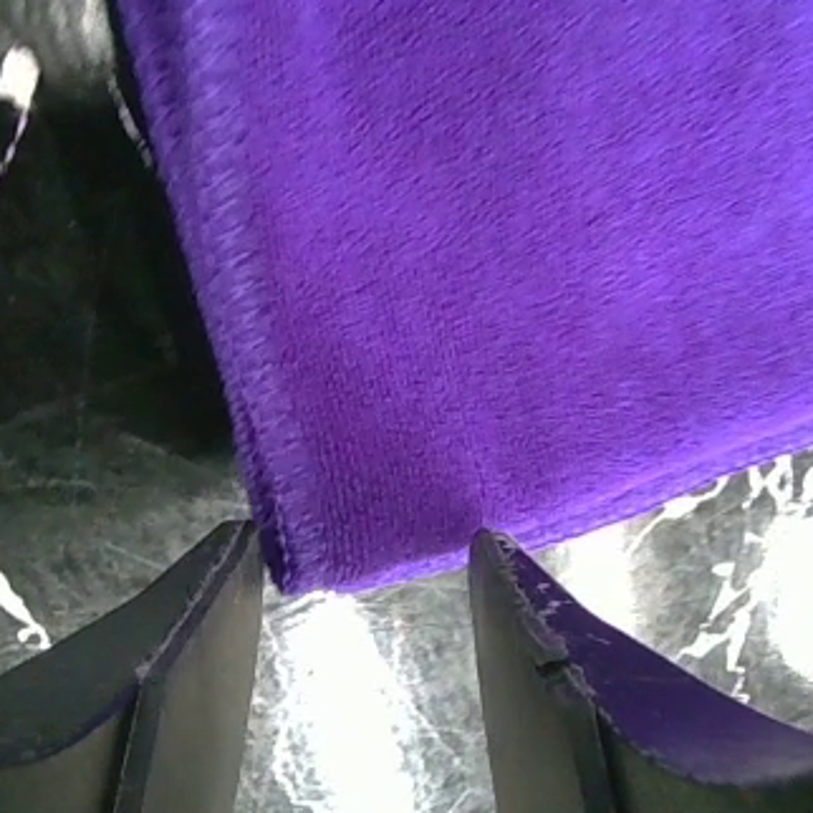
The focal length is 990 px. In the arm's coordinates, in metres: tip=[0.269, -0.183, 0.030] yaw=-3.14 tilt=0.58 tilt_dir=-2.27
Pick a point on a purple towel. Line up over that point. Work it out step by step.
Purple towel: pixel (612, 155)
Where the gripper would land: (348, 536)
Error right in the image ≈ 0.041 m
Error up in the image ≈ 0.057 m
Image right, in the arm's axes = (cos(yaw), sin(yaw)) = (cos(-3.14), sin(-3.14)) = (-1.000, -0.002)
Image up, in the arm's axes = (-sin(yaw), cos(yaw)) = (0.002, -1.000)
Move = error right × image right + error up × image up = 0.041 × (-1.000, -0.002) + 0.057 × (0.002, -1.000) = (-0.041, -0.057) m
Target = tip + move = (0.269, -0.183) + (-0.041, -0.057) = (0.228, -0.240) m
Distance to move = √((-0.041)² + (-0.057)²) = 0.070 m
Already lined up (within 0.02 m)? 0.070 ≥ 0.02, so no
